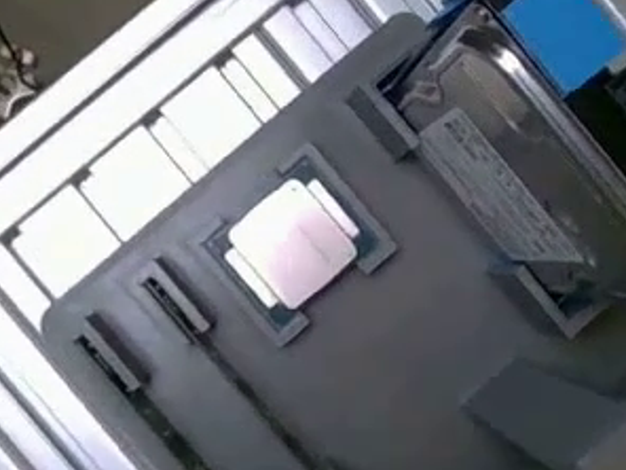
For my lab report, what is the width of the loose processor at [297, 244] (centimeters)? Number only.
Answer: 4.4
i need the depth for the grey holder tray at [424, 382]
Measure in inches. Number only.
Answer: 13.8
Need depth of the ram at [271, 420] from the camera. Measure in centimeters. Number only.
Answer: 34.9
